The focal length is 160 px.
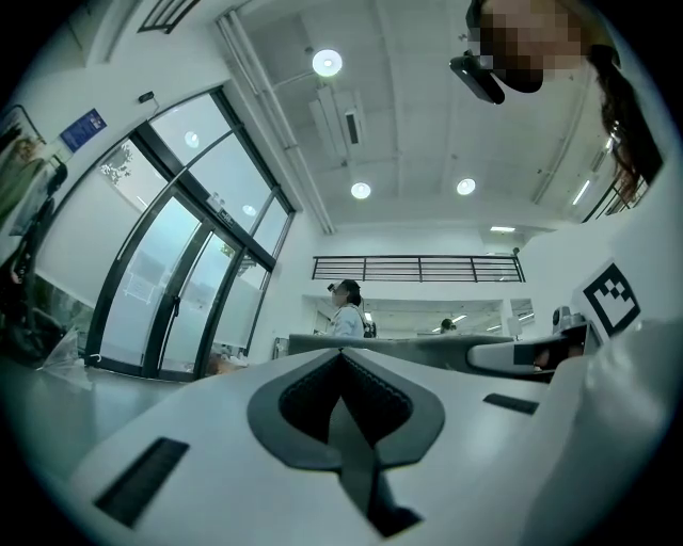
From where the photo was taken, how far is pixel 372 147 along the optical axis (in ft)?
12.79

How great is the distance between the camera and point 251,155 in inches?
110.96

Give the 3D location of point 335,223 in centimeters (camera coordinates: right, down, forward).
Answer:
(-17.8, -184.6, 604.4)

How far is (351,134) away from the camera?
9.322ft

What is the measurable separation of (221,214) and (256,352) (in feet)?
8.90

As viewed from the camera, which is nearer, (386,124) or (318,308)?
(386,124)

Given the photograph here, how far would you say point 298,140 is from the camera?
11.854 ft

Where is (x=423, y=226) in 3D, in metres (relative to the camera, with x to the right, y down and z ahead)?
(2.881, -1.569, 5.179)

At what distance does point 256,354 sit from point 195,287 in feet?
5.91

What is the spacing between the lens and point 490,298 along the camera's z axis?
3.54m

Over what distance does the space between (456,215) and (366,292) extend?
14.499 ft

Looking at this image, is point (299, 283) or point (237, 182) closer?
point (237, 182)

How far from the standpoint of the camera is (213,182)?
6.936ft

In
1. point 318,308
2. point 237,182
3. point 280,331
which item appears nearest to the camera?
point 237,182

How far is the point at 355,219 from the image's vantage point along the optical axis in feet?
19.24

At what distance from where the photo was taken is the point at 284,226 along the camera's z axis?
166.70 inches

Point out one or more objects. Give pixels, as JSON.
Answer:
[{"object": "thin grey strip", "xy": [411, 344]}]

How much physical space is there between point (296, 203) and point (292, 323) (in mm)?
3379
